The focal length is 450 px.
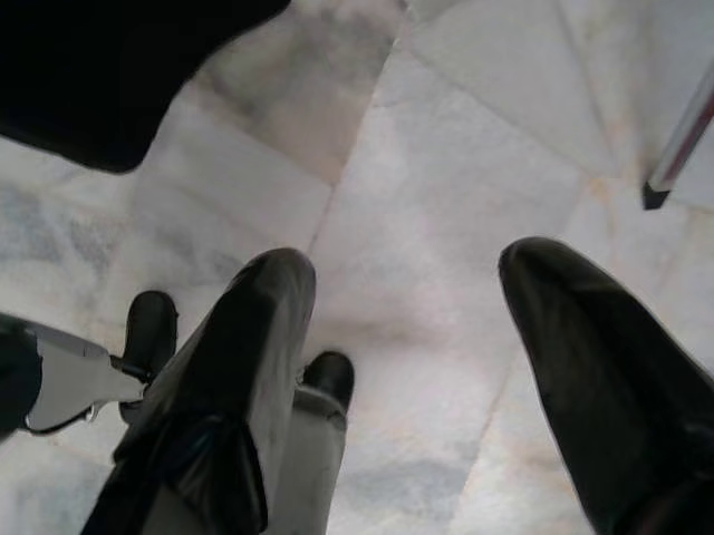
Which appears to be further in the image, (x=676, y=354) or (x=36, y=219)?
(x=36, y=219)

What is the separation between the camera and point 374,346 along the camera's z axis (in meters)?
0.642

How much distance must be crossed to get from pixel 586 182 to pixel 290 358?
657 millimetres

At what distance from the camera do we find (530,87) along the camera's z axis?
0.642m

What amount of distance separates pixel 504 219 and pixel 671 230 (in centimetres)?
22.4

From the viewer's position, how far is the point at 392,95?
65.4cm

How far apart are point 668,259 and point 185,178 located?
69.0cm

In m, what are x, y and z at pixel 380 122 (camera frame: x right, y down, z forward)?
(0.037, -0.200, 0.654)

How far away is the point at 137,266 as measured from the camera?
67.0 centimetres

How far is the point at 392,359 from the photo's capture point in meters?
0.640

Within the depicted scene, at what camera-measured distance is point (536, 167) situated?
638 mm

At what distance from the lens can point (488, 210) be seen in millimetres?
639

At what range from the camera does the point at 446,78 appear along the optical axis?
65.0cm

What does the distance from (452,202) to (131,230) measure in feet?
1.543

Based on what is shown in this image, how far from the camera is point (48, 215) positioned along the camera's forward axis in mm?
685

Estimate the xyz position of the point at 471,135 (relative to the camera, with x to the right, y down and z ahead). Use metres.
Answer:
(0.164, -0.179, 0.645)

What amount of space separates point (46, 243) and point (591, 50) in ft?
2.765

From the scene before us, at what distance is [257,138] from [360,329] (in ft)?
1.032

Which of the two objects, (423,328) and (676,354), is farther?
(423,328)

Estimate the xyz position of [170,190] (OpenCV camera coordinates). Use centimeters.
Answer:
(-27.2, -10.5, 66.9)
